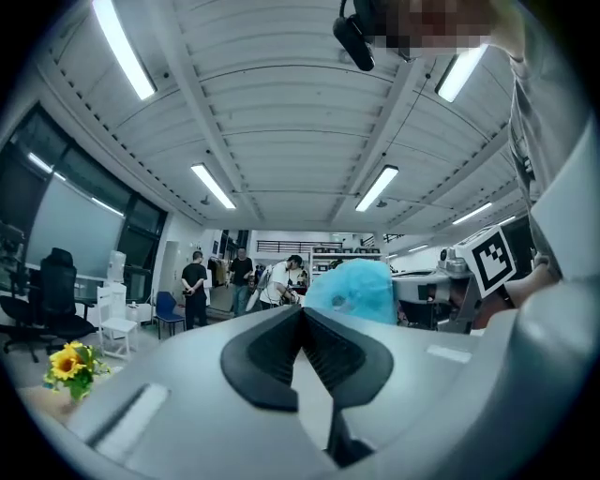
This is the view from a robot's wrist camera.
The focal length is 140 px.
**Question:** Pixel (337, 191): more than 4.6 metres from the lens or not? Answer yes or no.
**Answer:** No.

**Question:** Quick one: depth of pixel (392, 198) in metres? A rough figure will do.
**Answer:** 2.5

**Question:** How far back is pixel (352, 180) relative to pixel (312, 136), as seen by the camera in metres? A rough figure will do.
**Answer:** 0.6

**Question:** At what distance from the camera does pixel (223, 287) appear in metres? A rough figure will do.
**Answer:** 4.4

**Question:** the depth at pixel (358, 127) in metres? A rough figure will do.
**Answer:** 1.4

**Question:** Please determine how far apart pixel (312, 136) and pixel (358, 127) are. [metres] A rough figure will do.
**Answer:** 0.6

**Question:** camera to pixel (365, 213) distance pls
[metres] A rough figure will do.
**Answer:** 3.5

